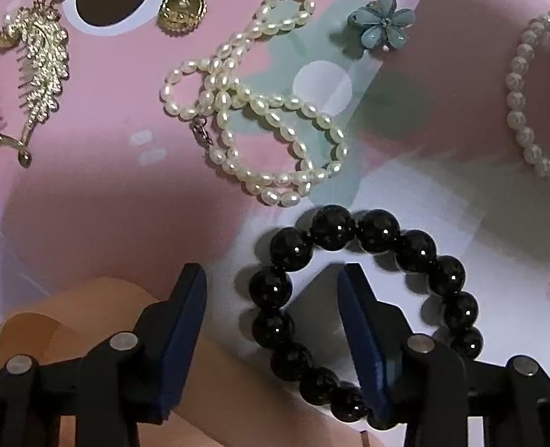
Q1. Report the depth value at the point at (285, 186).
Options: 17 inches | 9 inches | 5 inches | 31 inches
A1. 5 inches

Q2. Compute the norm of the vector from the point at (334, 326) to the point at (349, 140).
Options: 3 inches | 1 inch | 2 inches
A2. 3 inches

Q3. distance from camera to the point at (349, 140)?
Options: 5 inches | 2 inches | 11 inches | 22 inches
A3. 5 inches

Q4. please estimate depth for the point at (330, 127)
Options: 5 inches | 16 inches | 31 inches | 9 inches
A4. 5 inches

Q5. How far is the point at (418, 153) from where the picture was taken?
Options: 9 inches | 5 inches
A5. 5 inches

Q6. How far back from the lens is the point at (471, 27)?
Options: 29 inches | 4 inches | 15 inches | 8 inches
A6. 4 inches

Q7. Checking: how far is the point at (285, 186) from the point at (471, 27)?
Options: 6 inches | 4 inches | 10 inches | 15 inches
A7. 4 inches

Q8. What distance is there between the point at (418, 153) and the point at (195, 247)?
Options: 12 inches | 4 inches | 6 inches
A8. 4 inches

